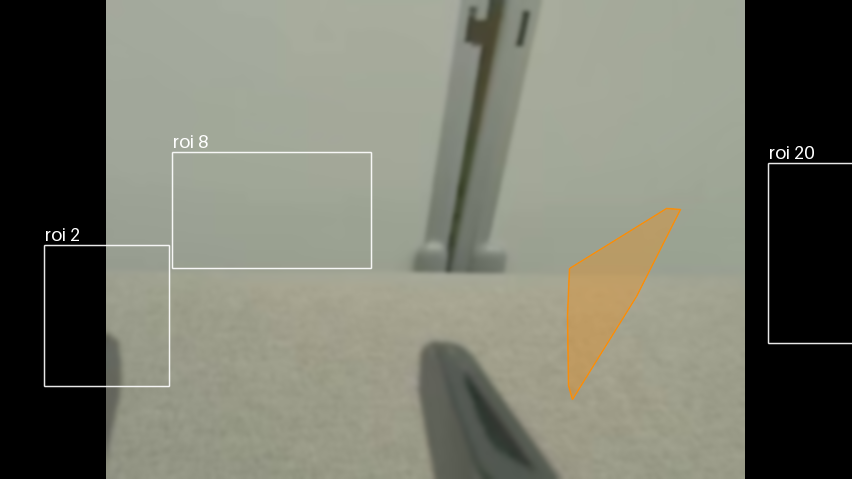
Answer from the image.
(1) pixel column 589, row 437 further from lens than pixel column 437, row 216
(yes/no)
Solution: no
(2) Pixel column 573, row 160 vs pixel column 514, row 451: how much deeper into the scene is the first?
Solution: 85.1 cm
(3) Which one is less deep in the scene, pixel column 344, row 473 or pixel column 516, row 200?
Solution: pixel column 344, row 473
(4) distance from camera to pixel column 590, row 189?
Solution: 96.1 cm
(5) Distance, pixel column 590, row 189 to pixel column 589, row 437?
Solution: 63.1 cm
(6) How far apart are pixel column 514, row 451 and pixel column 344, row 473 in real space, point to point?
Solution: 23.1 cm
